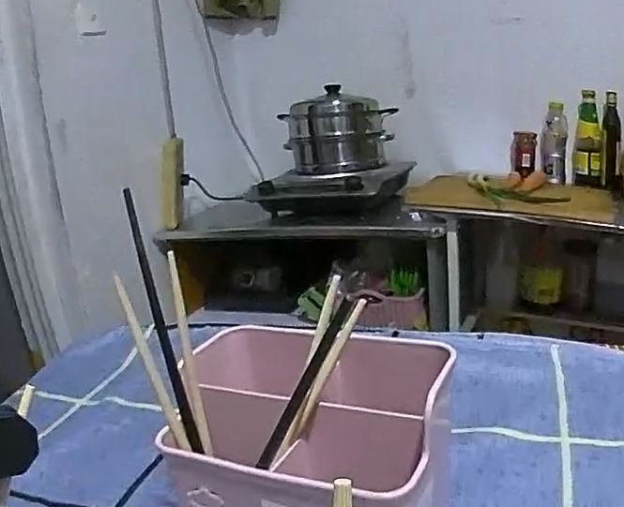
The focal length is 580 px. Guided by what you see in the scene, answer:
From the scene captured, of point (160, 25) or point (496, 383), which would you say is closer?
point (496, 383)

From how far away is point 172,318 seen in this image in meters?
1.571

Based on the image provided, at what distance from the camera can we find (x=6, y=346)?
6.213ft

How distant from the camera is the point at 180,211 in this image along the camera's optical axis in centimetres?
152.8

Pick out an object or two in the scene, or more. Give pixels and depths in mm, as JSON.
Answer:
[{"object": "pink divided utensil holder", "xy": [414, 495], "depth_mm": 238}]

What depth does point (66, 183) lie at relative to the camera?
4.036 feet

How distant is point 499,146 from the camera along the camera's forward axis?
1.536 metres

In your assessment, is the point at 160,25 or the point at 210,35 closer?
the point at 160,25

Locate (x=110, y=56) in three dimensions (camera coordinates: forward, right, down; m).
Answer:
(1.316, -0.486, -0.512)

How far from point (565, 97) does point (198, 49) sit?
1.011 metres

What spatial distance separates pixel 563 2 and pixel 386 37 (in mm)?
507

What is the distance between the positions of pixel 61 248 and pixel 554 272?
1210mm

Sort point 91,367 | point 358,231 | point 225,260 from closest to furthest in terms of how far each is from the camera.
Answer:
point 91,367 < point 358,231 < point 225,260

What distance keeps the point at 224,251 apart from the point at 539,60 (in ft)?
3.311

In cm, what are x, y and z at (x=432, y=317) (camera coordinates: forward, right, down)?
(127.2, 26.8, 13.8)

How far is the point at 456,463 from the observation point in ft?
1.330

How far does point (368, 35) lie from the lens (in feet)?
5.282

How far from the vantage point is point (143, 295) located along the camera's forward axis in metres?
1.438
